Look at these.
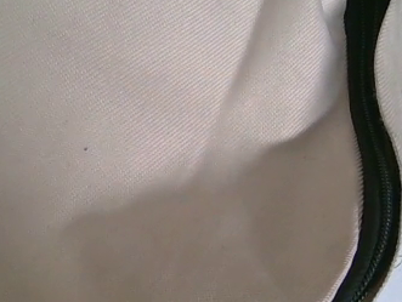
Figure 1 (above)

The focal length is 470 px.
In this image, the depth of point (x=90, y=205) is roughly 15 cm.
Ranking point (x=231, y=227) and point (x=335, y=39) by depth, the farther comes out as point (x=335, y=39).
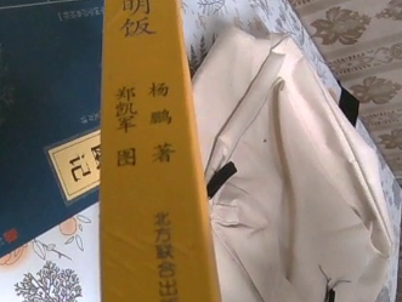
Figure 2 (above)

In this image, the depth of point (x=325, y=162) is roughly 48 cm.
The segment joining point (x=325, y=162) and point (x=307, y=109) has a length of 6 cm.
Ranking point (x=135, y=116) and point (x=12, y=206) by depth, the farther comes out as point (x=12, y=206).
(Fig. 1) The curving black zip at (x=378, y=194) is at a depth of 15 cm.
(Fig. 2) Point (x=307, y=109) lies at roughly 47 cm from the camera.
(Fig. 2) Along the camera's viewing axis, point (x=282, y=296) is 41 cm out.
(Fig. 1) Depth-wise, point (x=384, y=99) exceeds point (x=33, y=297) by 3 cm.
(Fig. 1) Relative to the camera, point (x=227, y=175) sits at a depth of 16 cm.
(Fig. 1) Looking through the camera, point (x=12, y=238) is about 14 cm away.
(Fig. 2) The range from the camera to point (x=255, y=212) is 40 cm.
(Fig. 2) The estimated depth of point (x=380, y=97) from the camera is 74 cm.
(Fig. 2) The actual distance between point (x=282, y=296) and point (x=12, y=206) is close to 26 cm.
